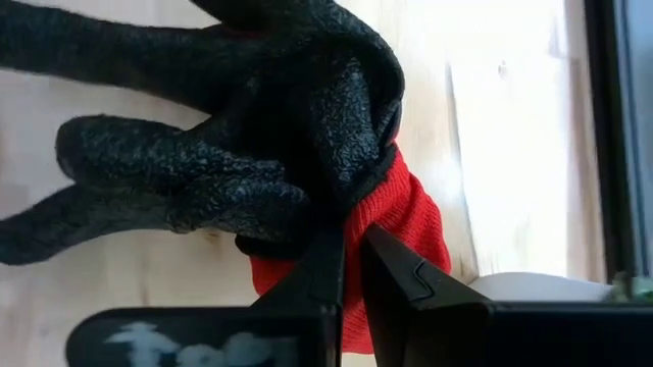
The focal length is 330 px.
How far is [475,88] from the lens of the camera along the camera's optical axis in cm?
20.6

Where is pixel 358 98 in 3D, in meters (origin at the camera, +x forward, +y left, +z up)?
(0.109, -0.011, 0.027)

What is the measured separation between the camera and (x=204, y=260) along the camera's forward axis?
0.467ft

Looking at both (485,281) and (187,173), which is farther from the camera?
(485,281)

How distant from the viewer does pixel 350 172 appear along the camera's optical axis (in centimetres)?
10.5

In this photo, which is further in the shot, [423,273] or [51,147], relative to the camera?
[51,147]

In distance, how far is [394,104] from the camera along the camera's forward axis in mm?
119

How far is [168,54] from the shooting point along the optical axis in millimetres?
114

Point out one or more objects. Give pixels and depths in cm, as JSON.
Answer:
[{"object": "black-and-red glove", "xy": [235, 133], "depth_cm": 11.3}, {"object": "red cuff", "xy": [406, 217], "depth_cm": 11.6}]

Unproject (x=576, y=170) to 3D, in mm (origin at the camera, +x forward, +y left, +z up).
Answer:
(244, -187, 8)

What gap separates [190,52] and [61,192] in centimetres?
6.3

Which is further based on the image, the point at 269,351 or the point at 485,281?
the point at 485,281

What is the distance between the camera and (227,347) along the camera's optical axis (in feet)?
0.12

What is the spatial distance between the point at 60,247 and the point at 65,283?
0.02 m

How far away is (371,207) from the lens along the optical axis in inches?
4.06

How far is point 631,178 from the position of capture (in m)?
0.23

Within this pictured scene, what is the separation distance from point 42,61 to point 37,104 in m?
0.02

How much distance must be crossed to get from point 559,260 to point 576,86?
5.10 inches
